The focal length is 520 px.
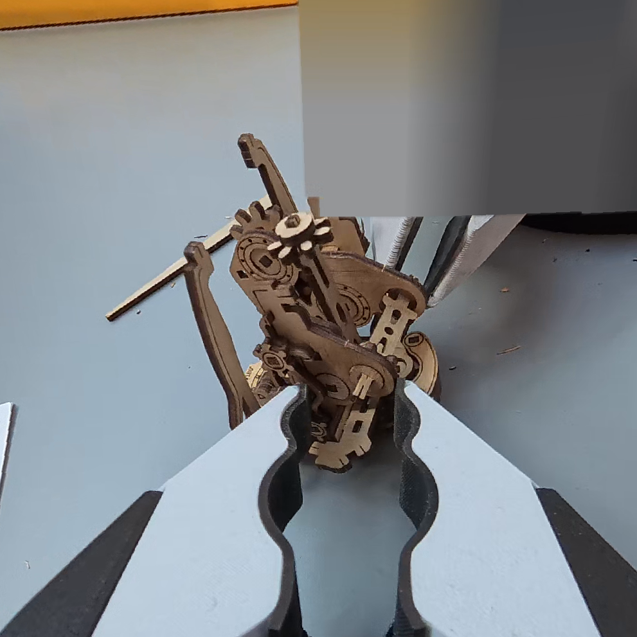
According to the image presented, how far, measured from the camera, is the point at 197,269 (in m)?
0.127

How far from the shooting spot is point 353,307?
0.155 metres

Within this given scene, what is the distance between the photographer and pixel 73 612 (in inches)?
2.68

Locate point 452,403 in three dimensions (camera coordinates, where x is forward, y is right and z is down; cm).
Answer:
(18.3, 5.0, 3.2)

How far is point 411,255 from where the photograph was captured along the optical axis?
0.231 m

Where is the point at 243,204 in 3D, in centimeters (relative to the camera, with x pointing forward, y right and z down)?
(28.1, -3.5, -5.2)

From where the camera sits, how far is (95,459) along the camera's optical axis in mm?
195

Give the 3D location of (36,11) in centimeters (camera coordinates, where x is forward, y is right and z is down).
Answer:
(45.1, -19.9, -21.0)

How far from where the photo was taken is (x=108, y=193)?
1.010 ft

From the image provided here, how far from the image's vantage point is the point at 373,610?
5.50 inches

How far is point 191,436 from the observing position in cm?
19.5

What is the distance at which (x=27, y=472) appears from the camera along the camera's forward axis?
19.7 cm
